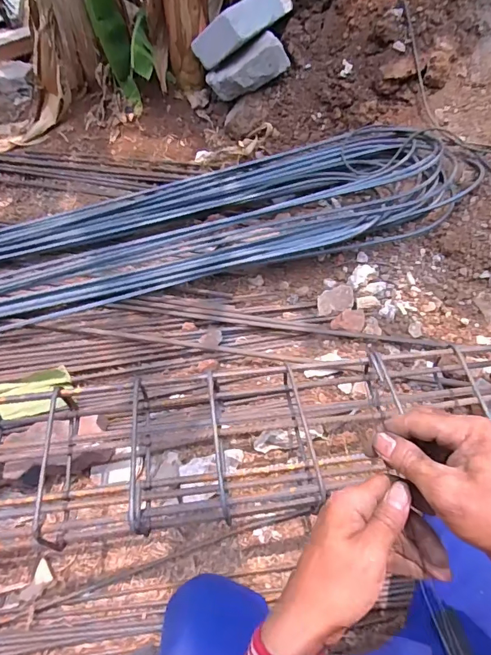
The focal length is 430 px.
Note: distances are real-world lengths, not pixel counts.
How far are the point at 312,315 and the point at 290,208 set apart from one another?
35.6cm

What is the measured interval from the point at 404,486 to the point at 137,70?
5.080 ft

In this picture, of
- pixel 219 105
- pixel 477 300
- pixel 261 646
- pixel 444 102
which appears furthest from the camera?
pixel 219 105

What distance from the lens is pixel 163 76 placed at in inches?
59.86

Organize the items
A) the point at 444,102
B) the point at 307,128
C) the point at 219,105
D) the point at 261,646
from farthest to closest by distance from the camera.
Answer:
1. the point at 219,105
2. the point at 307,128
3. the point at 444,102
4. the point at 261,646

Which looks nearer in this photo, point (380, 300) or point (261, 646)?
point (261, 646)

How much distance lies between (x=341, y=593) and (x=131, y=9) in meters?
1.70

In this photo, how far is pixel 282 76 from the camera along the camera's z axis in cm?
137.9

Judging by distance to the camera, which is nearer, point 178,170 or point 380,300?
point 380,300

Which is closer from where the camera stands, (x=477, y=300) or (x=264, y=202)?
(x=477, y=300)

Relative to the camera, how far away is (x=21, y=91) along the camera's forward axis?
71.85 inches

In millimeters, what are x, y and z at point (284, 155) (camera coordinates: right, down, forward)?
(118, -524, 1314)

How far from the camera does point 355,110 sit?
1.28 m

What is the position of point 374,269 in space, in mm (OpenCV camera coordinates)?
(337, -153, 1128)

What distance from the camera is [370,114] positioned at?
1.26 m

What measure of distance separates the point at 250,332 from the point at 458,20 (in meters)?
1.01

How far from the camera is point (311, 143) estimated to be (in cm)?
131.1

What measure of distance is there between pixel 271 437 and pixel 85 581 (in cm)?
44.0

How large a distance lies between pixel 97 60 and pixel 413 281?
4.340 ft

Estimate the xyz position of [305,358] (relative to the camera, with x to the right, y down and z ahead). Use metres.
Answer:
(0.144, 0.075, 1.036)

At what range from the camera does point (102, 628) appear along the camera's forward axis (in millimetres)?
753

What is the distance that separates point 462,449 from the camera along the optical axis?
0.961 feet

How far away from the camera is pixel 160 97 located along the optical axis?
154.7 centimetres
